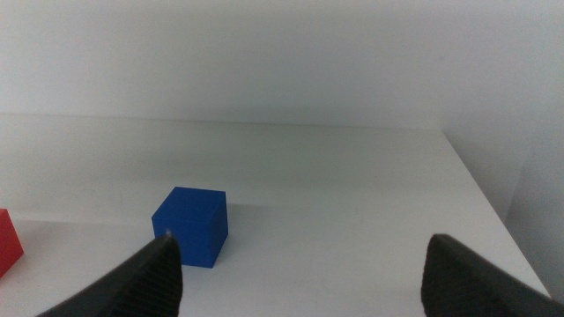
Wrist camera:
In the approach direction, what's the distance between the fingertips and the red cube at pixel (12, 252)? 200 mm.
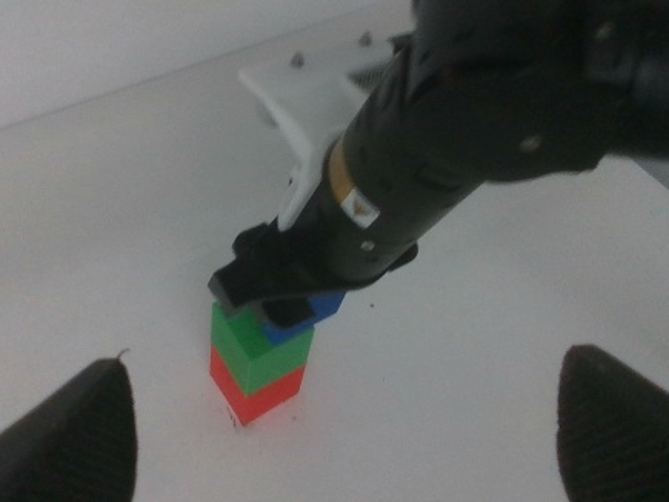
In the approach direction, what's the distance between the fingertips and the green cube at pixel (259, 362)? 285 mm.
